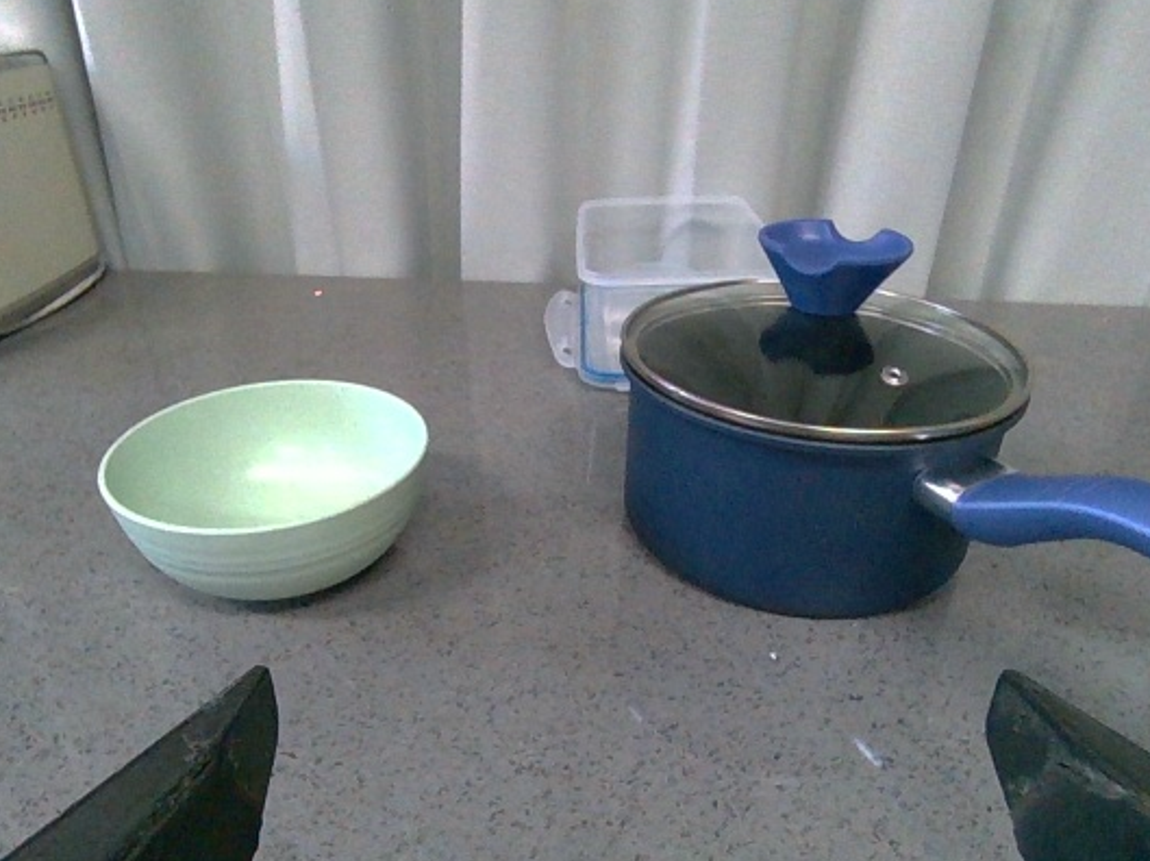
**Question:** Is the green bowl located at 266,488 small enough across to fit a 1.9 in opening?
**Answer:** No.

